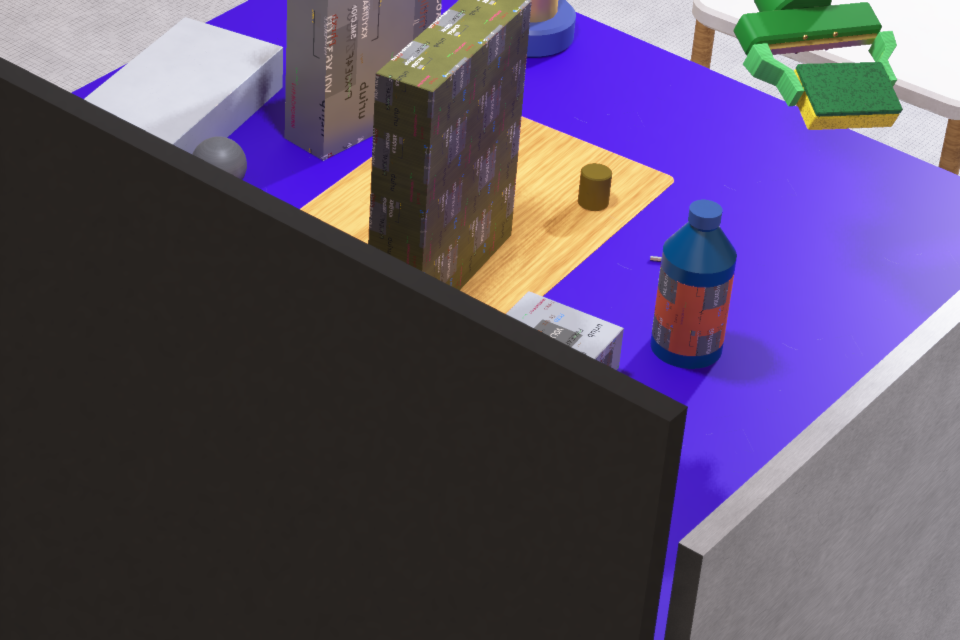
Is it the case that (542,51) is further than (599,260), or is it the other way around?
(542,51)

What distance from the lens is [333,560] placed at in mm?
1754

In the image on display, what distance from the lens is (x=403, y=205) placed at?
2.193 meters

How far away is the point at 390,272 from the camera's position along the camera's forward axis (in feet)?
5.182

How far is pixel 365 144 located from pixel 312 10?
0.591 ft

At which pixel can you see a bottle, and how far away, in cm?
(694, 290), 220.1 cm

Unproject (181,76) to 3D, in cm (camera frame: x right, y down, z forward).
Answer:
(-31.1, -25.4, 251.8)

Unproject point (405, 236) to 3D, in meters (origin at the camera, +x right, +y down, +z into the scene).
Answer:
(-0.068, -0.076, 2.211)

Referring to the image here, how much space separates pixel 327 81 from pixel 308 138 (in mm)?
81

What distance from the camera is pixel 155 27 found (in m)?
4.022

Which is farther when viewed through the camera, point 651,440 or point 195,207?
point 195,207

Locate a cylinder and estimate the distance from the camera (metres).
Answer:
(594,187), 2.436 metres

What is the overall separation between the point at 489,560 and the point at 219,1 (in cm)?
260.3

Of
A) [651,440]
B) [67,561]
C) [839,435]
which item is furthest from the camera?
[67,561]

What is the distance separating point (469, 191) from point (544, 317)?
0.143 m

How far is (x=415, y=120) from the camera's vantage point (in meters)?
2.135

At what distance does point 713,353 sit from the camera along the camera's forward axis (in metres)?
2.254

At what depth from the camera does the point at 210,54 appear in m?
2.557

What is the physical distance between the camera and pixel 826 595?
186.3cm
